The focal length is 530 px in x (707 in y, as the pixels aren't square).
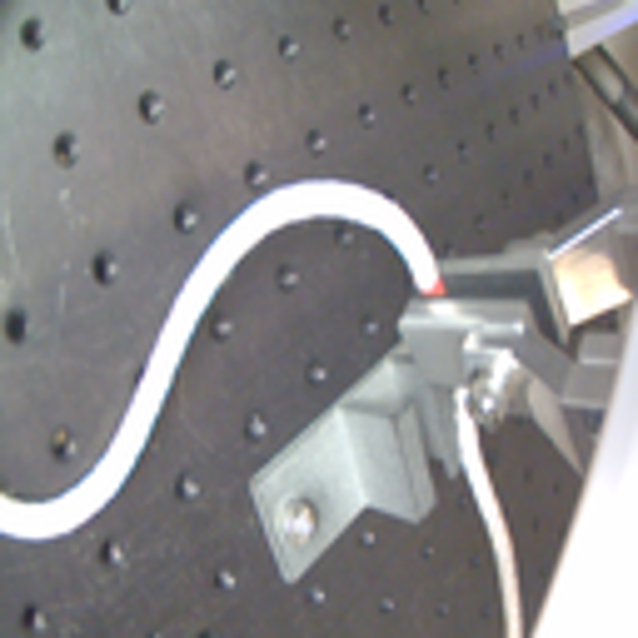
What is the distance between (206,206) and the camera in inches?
5.52

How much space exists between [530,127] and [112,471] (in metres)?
0.220

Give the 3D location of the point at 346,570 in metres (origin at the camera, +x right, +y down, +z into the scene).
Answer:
(0.010, 0.062, 0.169)

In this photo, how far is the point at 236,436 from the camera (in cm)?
14.5

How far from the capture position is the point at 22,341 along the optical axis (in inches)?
4.44

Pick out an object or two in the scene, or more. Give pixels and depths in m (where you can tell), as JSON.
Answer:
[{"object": "cable", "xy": [186, 311]}, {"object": "grey metal bracket", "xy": [361, 461], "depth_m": 0.164}]

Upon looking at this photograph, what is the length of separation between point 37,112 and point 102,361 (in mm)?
49

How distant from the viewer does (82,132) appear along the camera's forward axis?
0.120m

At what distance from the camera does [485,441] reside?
213 millimetres

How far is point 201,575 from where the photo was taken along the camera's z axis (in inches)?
5.43

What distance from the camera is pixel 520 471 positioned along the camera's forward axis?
0.230 m

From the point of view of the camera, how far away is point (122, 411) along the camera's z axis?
126mm

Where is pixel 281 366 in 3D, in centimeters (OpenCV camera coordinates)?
(-1.0, 0.9, 15.5)

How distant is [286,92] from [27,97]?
0.249 feet

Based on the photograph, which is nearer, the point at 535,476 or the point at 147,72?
the point at 147,72

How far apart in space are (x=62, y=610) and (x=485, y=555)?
6.71 inches

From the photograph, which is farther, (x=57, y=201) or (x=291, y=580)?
(x=291, y=580)

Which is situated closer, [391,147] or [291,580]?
[291,580]
